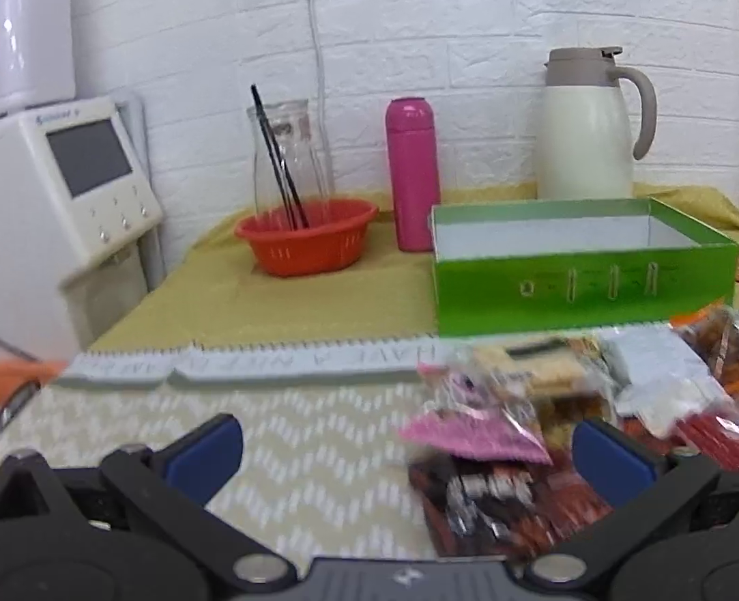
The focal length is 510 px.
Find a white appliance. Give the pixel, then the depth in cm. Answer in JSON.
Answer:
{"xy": [22, 212], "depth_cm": 52.1}

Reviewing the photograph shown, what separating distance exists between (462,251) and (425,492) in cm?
39.1

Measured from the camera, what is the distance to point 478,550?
0.197m

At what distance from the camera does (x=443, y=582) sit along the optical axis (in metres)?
0.057

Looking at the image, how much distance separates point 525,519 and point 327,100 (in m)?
0.612

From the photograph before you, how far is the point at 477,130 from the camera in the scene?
2.186 feet

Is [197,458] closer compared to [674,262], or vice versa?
[197,458]

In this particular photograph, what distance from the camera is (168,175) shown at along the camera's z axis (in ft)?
2.407

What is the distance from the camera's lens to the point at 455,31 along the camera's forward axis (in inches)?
24.29

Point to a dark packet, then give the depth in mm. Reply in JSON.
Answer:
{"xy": [493, 505], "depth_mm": 216}

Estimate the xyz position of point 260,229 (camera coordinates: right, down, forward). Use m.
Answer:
(-0.131, -0.084, 0.597)

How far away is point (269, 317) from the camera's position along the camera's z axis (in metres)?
0.495

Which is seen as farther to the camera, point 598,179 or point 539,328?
point 598,179

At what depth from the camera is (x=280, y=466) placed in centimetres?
28.7

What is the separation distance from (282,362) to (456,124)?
434 mm

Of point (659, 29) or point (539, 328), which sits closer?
point (539, 328)

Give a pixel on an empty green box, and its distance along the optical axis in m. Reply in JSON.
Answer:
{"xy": [581, 266], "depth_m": 0.376}

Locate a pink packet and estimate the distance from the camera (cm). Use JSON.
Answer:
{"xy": [475, 434], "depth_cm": 25.1}

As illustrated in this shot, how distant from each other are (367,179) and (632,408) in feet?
1.745

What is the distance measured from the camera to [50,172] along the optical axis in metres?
0.514

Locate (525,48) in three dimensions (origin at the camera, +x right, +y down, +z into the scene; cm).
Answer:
(20.8, -34.7, 61.4)
